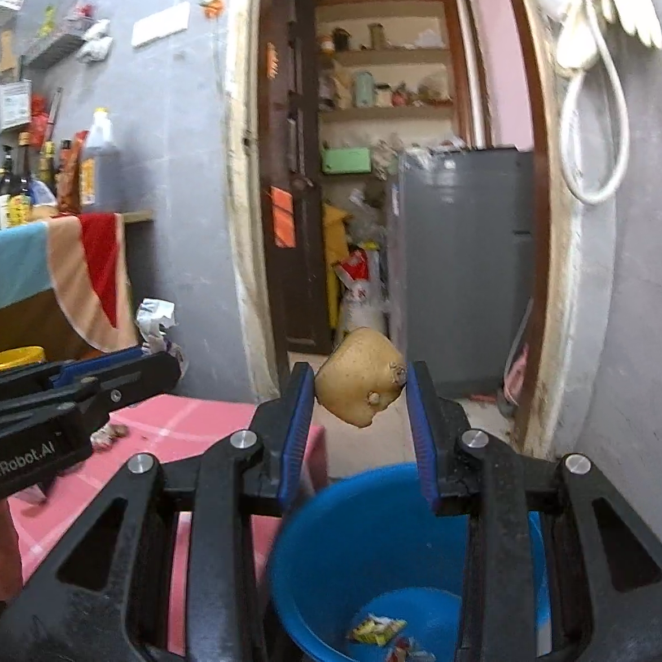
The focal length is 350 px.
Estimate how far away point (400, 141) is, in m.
1.84
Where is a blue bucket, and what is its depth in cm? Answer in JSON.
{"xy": [363, 549], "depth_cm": 35.4}
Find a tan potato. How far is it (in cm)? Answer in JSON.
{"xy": [360, 383], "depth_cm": 11.9}
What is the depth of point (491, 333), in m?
1.10
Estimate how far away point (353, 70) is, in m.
1.78
